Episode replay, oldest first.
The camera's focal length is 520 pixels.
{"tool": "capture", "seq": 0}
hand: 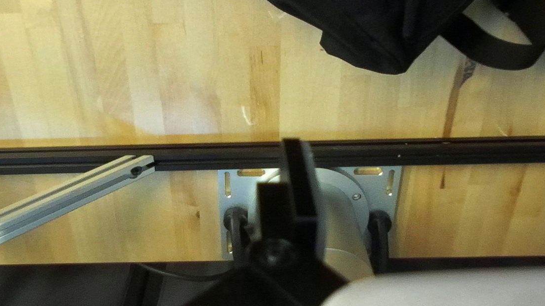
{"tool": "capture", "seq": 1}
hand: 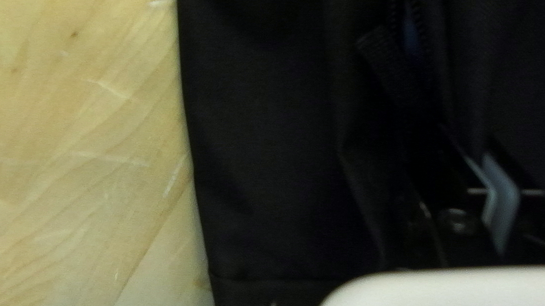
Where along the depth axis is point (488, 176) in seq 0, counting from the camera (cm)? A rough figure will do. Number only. 55
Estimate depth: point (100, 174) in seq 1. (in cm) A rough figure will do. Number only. 21
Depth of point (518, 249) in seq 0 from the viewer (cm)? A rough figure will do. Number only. 60
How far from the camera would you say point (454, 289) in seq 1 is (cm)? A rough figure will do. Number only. 9
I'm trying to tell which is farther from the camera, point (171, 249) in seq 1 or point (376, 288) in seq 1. point (171, 249) in seq 1
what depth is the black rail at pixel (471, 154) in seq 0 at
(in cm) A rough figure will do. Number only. 52
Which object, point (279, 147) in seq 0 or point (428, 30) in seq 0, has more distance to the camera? point (279, 147) in seq 0
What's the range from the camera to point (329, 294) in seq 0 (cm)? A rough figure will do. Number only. 10
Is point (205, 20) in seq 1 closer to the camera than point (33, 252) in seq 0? Yes.
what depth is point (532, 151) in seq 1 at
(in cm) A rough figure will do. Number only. 20
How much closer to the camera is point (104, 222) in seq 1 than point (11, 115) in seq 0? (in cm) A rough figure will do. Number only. 28
